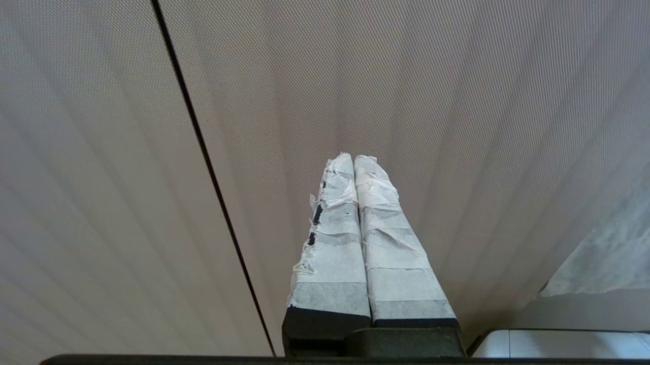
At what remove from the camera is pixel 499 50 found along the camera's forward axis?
8.76 inches

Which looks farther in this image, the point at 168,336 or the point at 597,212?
the point at 168,336

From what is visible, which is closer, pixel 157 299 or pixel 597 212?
pixel 597 212

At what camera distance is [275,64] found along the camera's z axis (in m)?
0.218

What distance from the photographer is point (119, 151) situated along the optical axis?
256 mm

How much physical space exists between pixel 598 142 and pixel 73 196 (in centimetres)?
46.1

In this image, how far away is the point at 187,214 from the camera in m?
0.310

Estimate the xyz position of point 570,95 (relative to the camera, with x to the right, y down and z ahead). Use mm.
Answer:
(187, -70, 251)

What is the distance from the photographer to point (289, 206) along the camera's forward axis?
1.020ft

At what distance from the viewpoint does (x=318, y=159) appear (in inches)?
10.86

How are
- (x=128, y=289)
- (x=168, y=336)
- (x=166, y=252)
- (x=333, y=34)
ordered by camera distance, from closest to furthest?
(x=333, y=34)
(x=166, y=252)
(x=128, y=289)
(x=168, y=336)

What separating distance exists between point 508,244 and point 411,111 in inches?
9.15

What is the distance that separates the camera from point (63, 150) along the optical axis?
25.2 cm

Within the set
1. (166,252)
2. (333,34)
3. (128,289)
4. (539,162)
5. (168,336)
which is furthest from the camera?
(168,336)

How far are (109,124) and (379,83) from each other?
0.198m

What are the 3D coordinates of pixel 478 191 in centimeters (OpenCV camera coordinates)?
(14.5, 0.5, 31.6)

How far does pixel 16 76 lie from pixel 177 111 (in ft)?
0.319

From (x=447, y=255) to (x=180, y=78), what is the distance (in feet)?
1.076

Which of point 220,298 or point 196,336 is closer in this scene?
point 220,298

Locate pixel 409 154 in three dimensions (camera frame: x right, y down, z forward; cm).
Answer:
(7.0, -2.7, 27.8)

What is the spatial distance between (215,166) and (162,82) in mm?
77

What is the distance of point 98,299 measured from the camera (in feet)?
1.339

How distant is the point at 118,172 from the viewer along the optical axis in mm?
270
